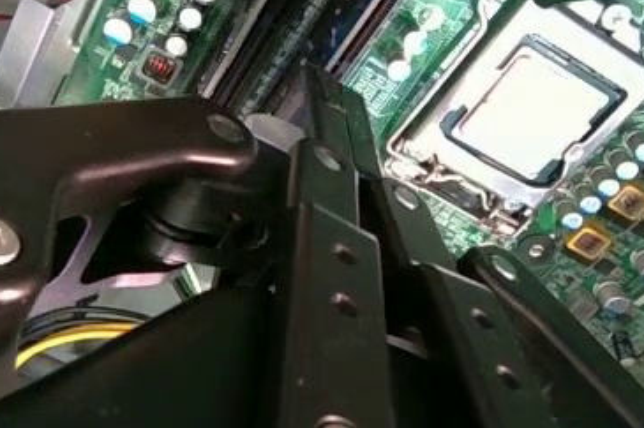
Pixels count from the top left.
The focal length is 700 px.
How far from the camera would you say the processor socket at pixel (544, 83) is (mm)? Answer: 190 mm
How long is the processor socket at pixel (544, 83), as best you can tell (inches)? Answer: 2.8 in
